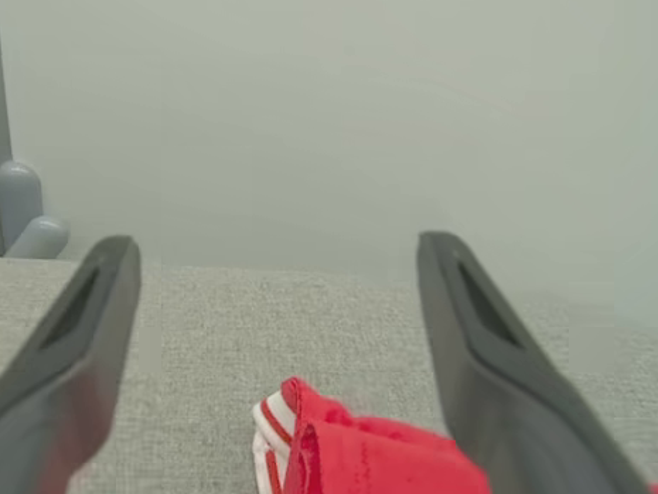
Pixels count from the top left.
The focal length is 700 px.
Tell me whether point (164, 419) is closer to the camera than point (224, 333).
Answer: Yes
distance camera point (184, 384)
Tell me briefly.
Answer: Roughly 277 mm from the viewpoint.
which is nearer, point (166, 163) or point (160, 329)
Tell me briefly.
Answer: Point (160, 329) is closer to the camera.
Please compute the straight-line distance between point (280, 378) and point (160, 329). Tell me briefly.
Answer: ~57 mm
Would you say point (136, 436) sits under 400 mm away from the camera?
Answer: Yes
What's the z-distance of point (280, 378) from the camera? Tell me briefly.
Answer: Estimated at 290 mm.
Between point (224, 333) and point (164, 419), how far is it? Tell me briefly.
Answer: Best guess: 55 mm.
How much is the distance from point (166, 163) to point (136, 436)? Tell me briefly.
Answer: Looks like 355 mm.
